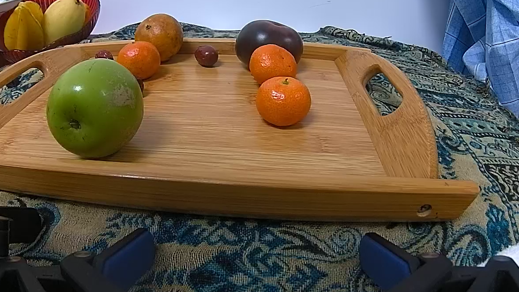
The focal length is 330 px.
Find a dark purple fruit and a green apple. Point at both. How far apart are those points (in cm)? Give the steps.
Dark purple fruit: pixel (260, 33), depth ≈ 29.4 cm
Green apple: pixel (95, 101), depth ≈ 15.7 cm
Gap across the image ≈ 12.3 cm
Depth gap = 29.4 - 15.7 = 13.7 cm
Total distance = √(gap across the image² + depth gap²) = √(12.3² + 13.7²) = 18.4 cm
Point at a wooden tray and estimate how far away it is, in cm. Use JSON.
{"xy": [203, 152], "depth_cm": 19.9}
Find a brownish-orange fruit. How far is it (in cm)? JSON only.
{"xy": [159, 29], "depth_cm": 31.2}
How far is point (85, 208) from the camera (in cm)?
16.7
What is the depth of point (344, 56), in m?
0.347
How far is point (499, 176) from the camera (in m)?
0.200
